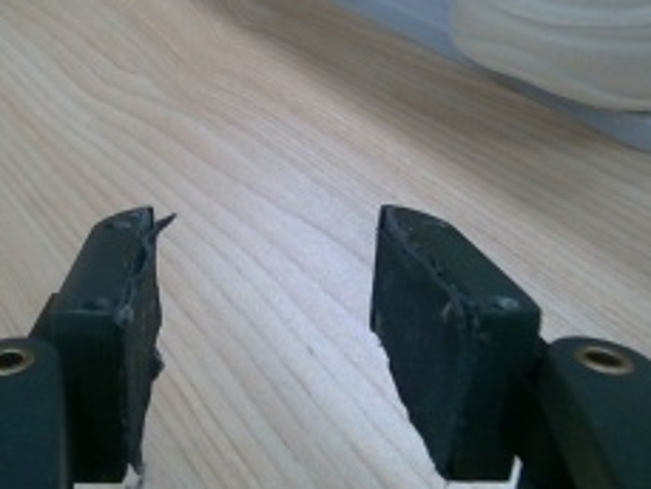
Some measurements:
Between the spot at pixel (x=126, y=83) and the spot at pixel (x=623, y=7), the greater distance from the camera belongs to the spot at pixel (x=126, y=83).
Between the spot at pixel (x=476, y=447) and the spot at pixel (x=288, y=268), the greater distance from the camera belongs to the spot at pixel (x=288, y=268).
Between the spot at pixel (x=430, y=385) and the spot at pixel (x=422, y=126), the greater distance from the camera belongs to the spot at pixel (x=422, y=126).
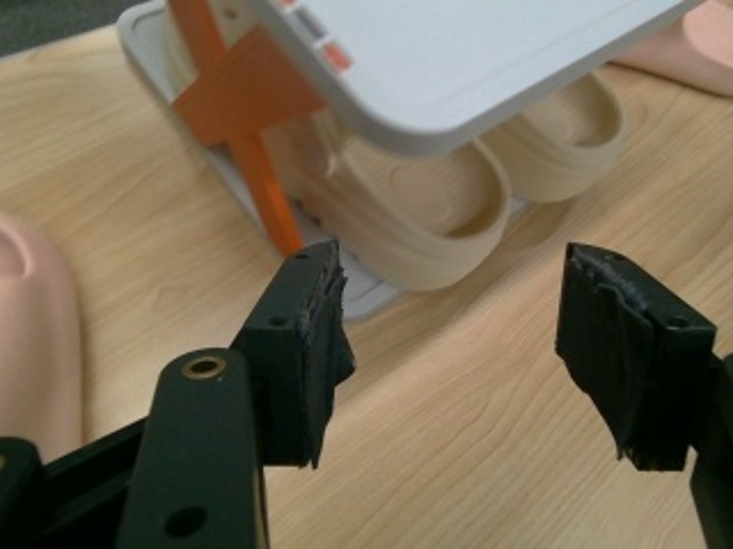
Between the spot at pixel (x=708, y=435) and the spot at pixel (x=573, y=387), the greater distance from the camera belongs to the spot at pixel (x=573, y=387).
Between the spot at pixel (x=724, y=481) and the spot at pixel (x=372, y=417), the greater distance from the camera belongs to the spot at pixel (x=372, y=417).
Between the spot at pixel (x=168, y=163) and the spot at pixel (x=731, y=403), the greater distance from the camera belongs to the spot at pixel (x=168, y=163).
